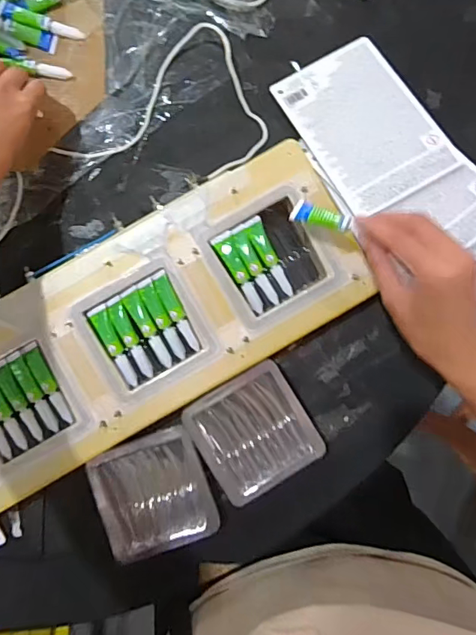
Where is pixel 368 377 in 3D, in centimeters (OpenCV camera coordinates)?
(13.3, 6.0, 50.6)

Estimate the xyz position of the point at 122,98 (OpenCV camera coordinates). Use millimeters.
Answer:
(-118, -224, 470)

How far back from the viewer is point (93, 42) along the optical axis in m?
0.461

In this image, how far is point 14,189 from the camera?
46.7 centimetres

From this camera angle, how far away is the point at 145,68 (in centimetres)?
46.9

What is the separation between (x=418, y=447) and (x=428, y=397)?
0.959 meters

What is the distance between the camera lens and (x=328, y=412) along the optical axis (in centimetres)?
50.3

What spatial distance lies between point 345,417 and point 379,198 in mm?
221

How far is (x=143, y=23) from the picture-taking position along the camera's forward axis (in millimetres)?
466

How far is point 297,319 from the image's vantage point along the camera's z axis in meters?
0.465

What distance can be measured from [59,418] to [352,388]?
288 millimetres

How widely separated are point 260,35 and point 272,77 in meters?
0.045

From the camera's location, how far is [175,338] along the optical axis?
455mm

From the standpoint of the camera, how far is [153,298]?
452mm

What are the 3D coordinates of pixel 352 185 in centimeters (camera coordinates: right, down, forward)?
(10.9, -12.7, 45.5)

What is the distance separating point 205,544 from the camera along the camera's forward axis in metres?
0.499

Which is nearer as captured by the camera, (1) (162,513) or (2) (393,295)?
(2) (393,295)

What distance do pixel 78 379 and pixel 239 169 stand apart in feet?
0.812

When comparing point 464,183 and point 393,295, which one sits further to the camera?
point 464,183

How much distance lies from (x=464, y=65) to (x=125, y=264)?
406 millimetres
